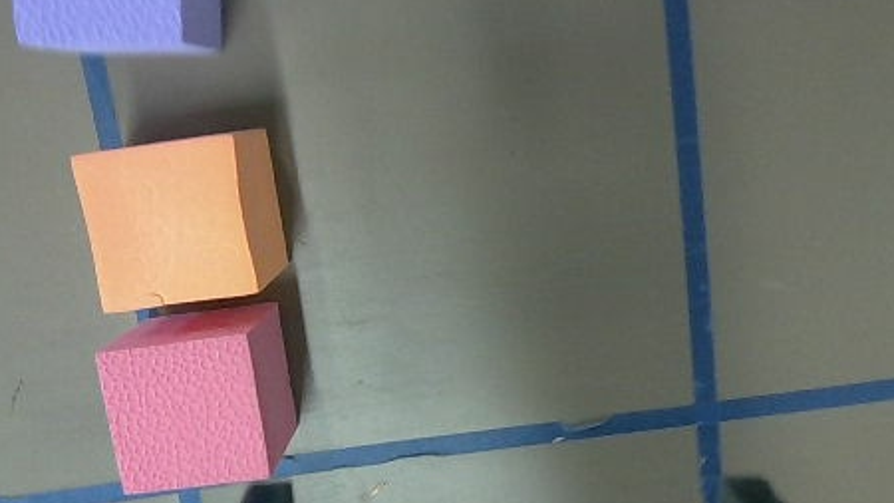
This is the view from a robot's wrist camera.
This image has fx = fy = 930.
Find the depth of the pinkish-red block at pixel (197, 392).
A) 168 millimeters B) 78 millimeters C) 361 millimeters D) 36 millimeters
C)
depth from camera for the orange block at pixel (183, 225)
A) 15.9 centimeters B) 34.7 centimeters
B)
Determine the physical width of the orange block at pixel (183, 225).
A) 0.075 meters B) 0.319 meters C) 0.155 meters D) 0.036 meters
A)
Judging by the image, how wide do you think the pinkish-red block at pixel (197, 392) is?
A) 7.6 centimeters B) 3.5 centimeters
A)
